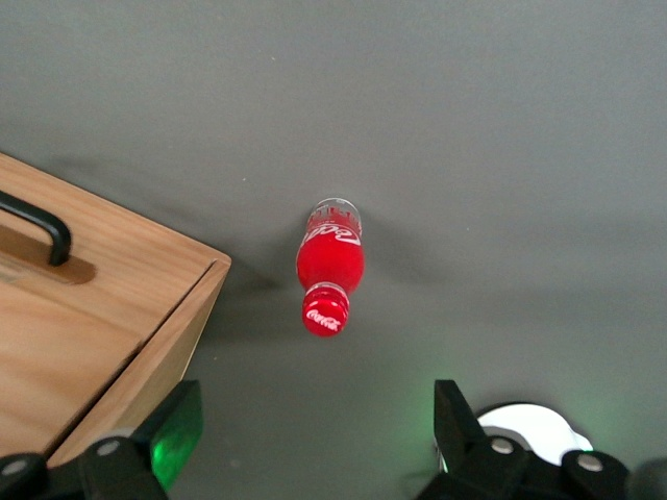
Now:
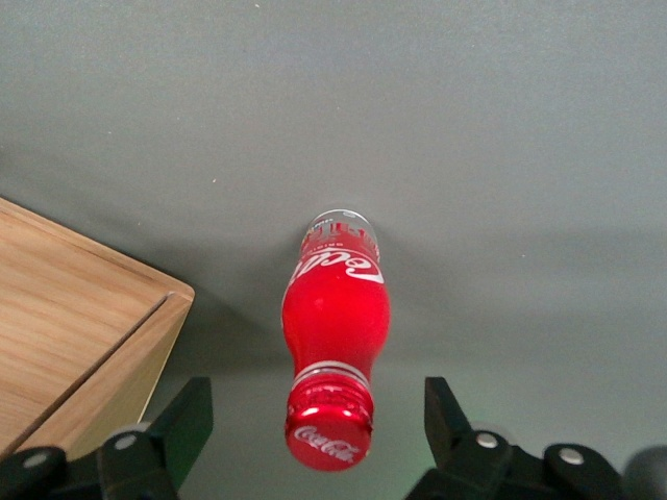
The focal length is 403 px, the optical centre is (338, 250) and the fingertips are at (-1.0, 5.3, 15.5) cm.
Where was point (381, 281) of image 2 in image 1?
[359, 244]
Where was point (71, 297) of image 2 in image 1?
[155, 260]
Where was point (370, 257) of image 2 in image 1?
[352, 229]
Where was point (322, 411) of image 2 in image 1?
[320, 302]
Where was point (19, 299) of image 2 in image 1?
[128, 261]
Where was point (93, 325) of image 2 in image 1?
[172, 277]
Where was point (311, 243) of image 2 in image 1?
[313, 221]
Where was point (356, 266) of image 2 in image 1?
[342, 234]
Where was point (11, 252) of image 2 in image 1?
[114, 231]
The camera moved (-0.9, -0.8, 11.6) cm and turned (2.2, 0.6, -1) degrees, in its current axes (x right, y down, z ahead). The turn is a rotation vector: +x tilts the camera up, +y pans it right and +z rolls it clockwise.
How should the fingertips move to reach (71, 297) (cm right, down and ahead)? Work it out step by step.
Same point in image 1: (155, 260)
Lens distortion: small
Corrected for the turn = (155, 260) rotated by (-2.2, -0.6, 1) degrees = (149, 272)
Shift in x = 149 - 71 = 78 px
Pixels from centre = 149 - 338 = -189 px
Depth = (focal length * move right - pixels from centre * move ahead) / shift = (403 * (-0.9) - (-189) * 11.6) / 78 = (-362.7 - (-2192.4)) / 78 = 1829.7 / 78 = 23.5 cm
Right of the camera ~ -15.8 cm
Down from the camera ~ 2.8 cm
Offset = (right, down, depth) - fingertips = (-15.8, 2.8, 23.5) - (-1.0, 5.3, 15.5) = (-14.8, -2.5, 8.0) cm
Is that point where the fingertips would close? no
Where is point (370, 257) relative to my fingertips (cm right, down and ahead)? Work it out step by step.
Same point in image 1: (352, 229)
Lens distortion: small
Corrected for the turn = (352, 229) rotated by (-2.2, -0.6, 1) degrees = (348, 245)
Shift in x = 348 - 370 = -22 px
Pixels from centre = 348 - 338 = 10 px
Depth = (focal length * move right - pixels from centre * move ahead) / shift = (403 * (-0.9) - 10 * 11.6) / (-22) = (-362.7 - 116) / (-22) = -478.7 / (-22) = 21.8 cm
Right of the camera = (x - centre x) * depth / focal length = (370 - 338) * 21.8 / 403 = 1.7 cm
Down from the camera = (y - centre y) * depth / focal length = (257 - 250) * 21.8 / 403 = 0.4 cm
Offset = (right, down, depth) - fingertips = (1.7, 0.4, 21.8) - (-1.0, 5.3, 15.5) = (2.7, -4.9, 6.3) cm
Is that point where the fingertips would close? no
